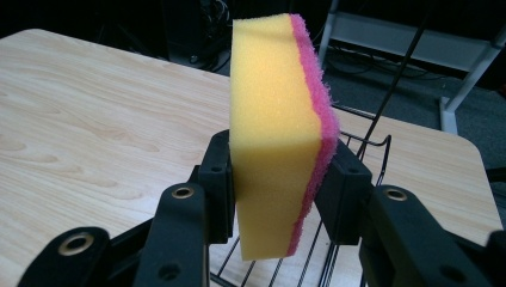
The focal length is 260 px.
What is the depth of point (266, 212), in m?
0.094
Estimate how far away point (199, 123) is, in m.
0.339
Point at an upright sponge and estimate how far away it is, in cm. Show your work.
Location: (275, 138)
Edge pixels: (230, 141), (338, 129)
Apparent span = √((338 - 230)² + (141 - 129)²) = 109 px
Physical span ≈ 3.1 cm
Distance = focal length · physical span / apparent span = 260 · 3.1 / 109 = 7.4 cm
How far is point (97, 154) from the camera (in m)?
0.298
